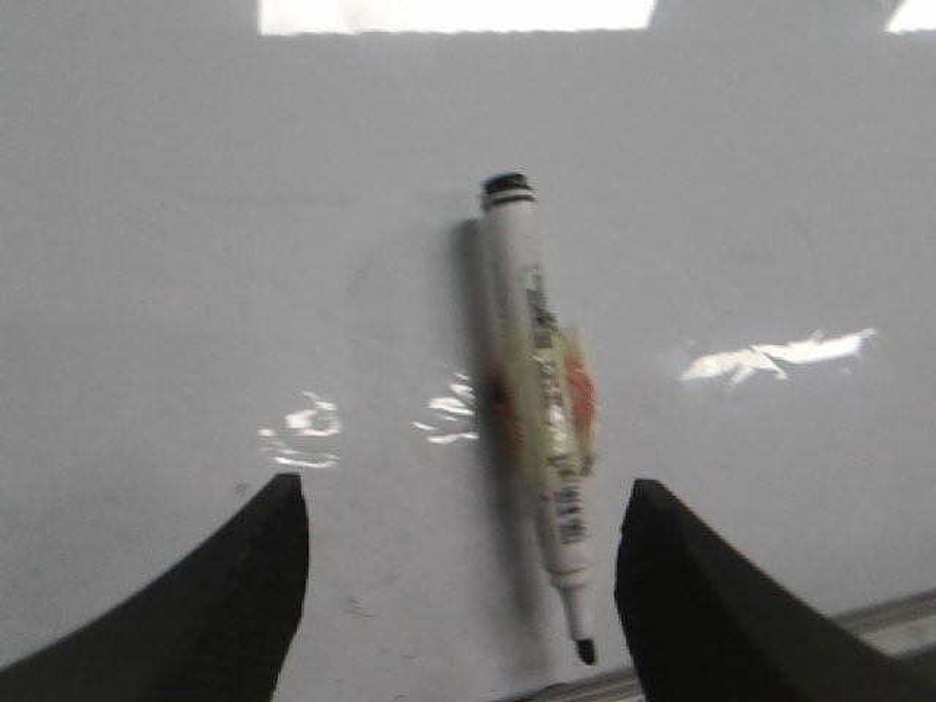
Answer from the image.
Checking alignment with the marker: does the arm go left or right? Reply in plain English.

Measured against the claw, the marker lies right.

